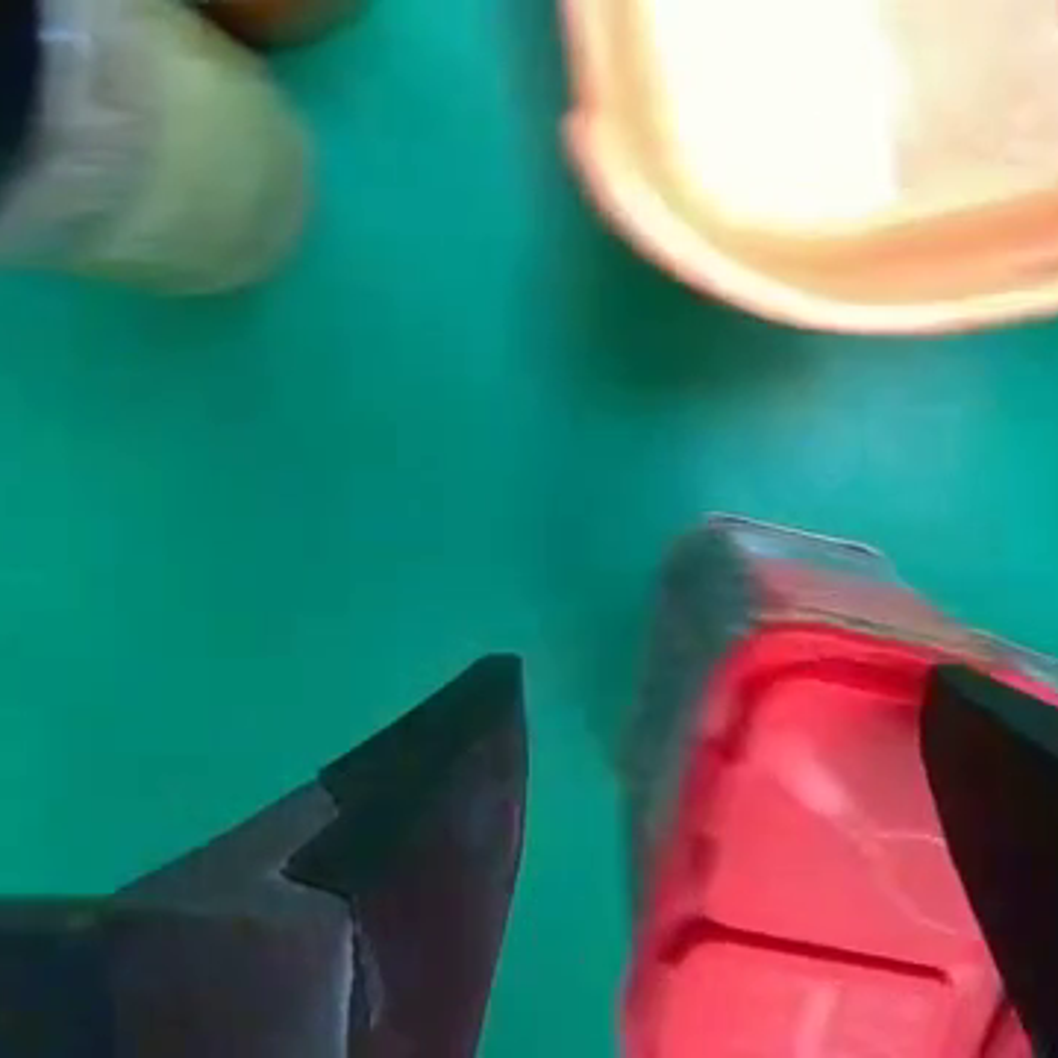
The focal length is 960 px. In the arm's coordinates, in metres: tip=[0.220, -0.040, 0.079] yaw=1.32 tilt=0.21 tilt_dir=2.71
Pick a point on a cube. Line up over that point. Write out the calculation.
Cube: pixel (824, 794)
Going straight down, the gripper lands at: (739, 698)
Error right in the image ≈ 0.010 m
Error up in the image ≈ -0.011 m
Image right, in the arm's axes = (cos(yaw), sin(yaw)) = (cos(1.32), sin(1.32)) = (0.248, 0.969)
Image up, in the arm's axes = (-sin(yaw), cos(yaw)) = (-0.969, 0.248)
Move = error right × image right + error up × image up = 0.010 × (0.248, 0.969) + (-0.011) × (-0.969, 0.248) = (0.013, 0.007) m
Target = tip + move = (0.220, -0.040) + (0.013, 0.007) = (0.233, -0.033) m
Length of the move = √(0.013² + 0.007²) = 0.015 m
Lined up before the move (within 0.02 m)? 0.015 < 0.02, so yes
